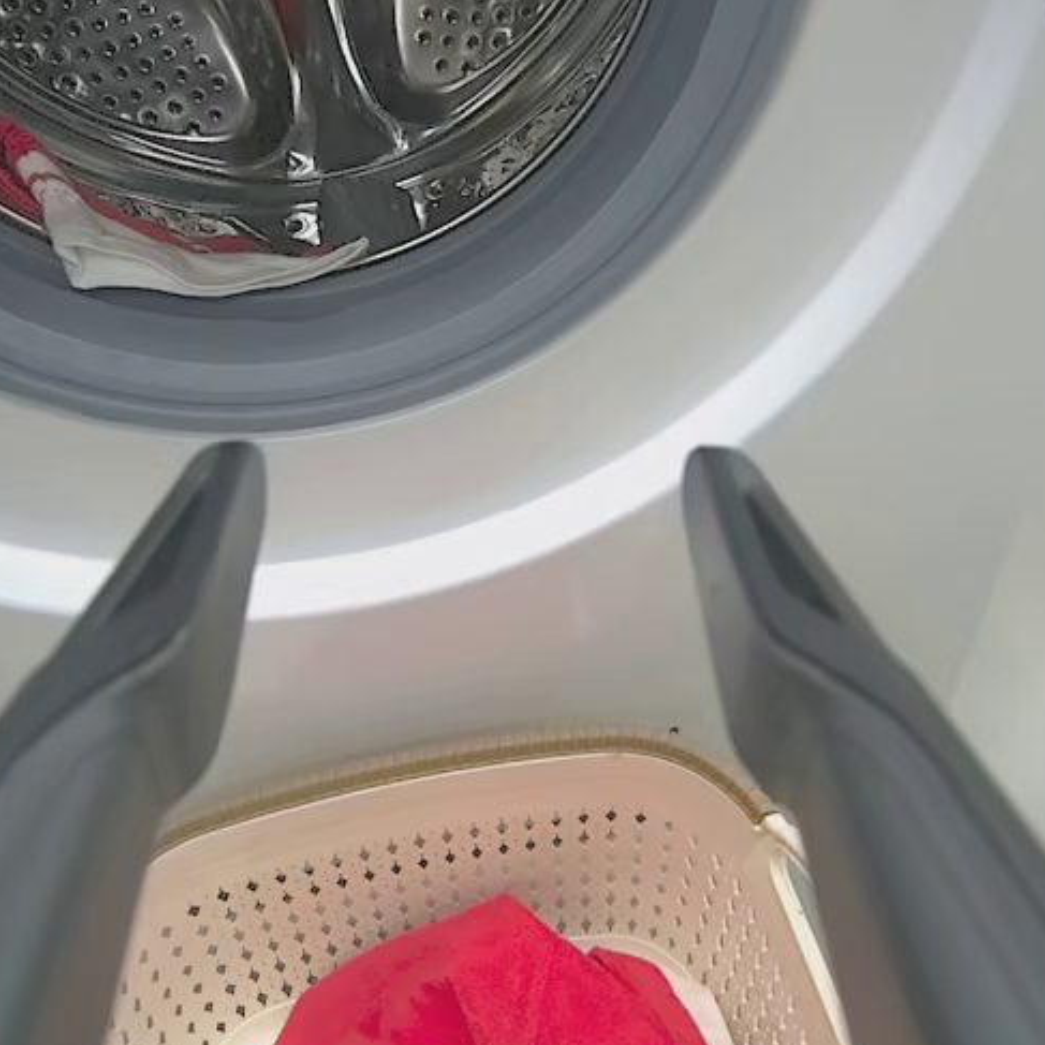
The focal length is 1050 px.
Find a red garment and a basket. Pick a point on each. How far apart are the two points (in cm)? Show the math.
Red garment: pixel (468, 1011), depth ≈ 40.4 cm
Basket: pixel (604, 829), depth ≈ 44.8 cm
Difference in the image plane ≈ 7.8 cm
Depth difference = 44.8 - 40.4 = 4.4 cm
Distance = √(difference in the image plane² + depth difference²) = √(7.8² + 4.4²) = 9.0 cm
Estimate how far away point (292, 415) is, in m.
0.357
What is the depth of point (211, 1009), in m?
0.437
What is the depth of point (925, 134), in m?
0.334
